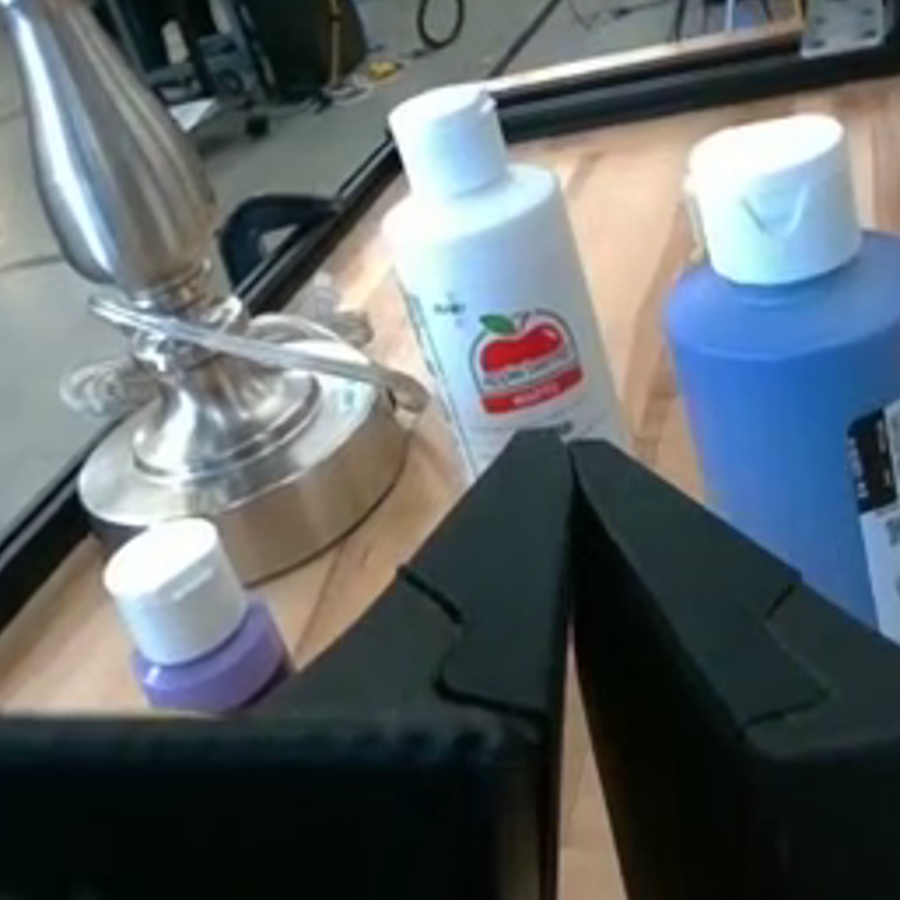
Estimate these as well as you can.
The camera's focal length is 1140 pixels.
1. Turn the image a quarter turn counterclockwise. Which of the white cap at (768, 169) or the blue bottle at (796, 320) would then be further left?
the white cap
2. If the image were rotated 180 degrees, which side of the smaller bottle at (197, 625) would the blue bottle at (796, 320) be on, left or right?
left
3. Two claims: the white cap at (768, 169) is to the left of the smaller bottle at (197, 625), or the white cap at (768, 169) is to the right of the smaller bottle at (197, 625), from the camera's view. Which direction appears in the true claim: left or right?
right
4. If the camera faces along -z, as in OpenGL, which would have the smaller z coordinate, the smaller bottle at (197, 625) or the white cap at (768, 169)?
the smaller bottle
5. If the camera were level and pointing due south, would the white cap at (768, 169) be toward the east or west?
west
6. Moving the smaller bottle at (197, 625) and the white cap at (768, 169) only sideways so that one eclipses the other as seen from the camera, which gets eclipsed, the white cap at (768, 169) or the smaller bottle at (197, 625)?
the smaller bottle
